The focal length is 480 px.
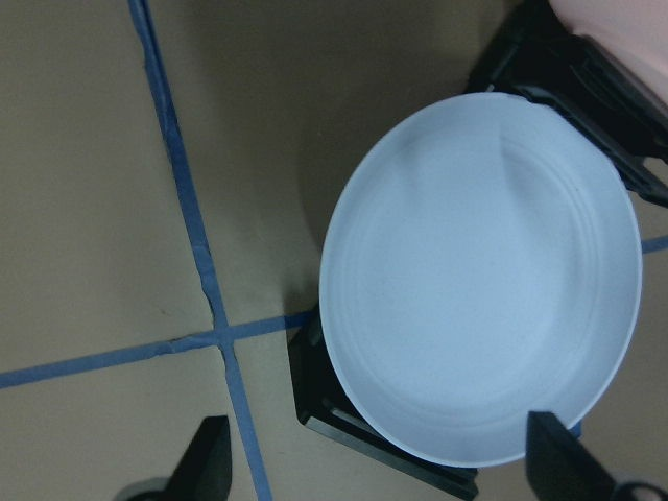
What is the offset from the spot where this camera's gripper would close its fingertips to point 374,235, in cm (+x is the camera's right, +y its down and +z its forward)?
(0.8, -6.7, 9.9)

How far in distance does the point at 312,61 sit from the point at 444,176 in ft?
0.313

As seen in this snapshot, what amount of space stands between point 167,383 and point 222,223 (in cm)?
10.9

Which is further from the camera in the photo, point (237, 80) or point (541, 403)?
point (541, 403)

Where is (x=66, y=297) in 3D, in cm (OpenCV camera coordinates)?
(-15.4, 2.6, 27.6)

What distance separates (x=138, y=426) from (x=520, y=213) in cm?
27.2

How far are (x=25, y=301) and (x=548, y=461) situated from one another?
0.898 ft

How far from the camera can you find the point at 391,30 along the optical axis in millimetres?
264

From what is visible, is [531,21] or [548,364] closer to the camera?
[531,21]

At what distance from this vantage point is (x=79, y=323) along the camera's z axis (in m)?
0.281

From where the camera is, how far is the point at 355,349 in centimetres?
25.4

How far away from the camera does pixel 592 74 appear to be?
0.754 feet

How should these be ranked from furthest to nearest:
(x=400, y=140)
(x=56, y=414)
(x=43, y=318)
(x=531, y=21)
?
(x=56, y=414) > (x=43, y=318) > (x=531, y=21) > (x=400, y=140)

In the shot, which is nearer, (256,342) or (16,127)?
(16,127)

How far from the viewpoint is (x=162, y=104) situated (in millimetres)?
256

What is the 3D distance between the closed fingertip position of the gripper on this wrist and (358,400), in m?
0.083

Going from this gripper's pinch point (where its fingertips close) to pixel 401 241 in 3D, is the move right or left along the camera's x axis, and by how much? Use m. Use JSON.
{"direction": "right", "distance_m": 0.023}

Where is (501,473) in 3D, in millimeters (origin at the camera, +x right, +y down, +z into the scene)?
(128, 172, 376)

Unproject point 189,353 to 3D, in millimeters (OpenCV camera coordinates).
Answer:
(-91, 63, 300)

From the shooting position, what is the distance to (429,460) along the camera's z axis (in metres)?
0.258

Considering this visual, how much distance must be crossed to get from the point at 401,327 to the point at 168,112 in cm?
17.4

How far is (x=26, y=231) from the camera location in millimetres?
262

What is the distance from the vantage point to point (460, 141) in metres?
0.255

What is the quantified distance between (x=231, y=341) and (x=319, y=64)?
0.173m

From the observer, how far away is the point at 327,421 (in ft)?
0.830

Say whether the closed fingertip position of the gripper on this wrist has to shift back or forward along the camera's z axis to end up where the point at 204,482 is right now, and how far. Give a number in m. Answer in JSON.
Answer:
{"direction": "back", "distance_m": 0.042}

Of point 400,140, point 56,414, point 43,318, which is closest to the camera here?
point 400,140
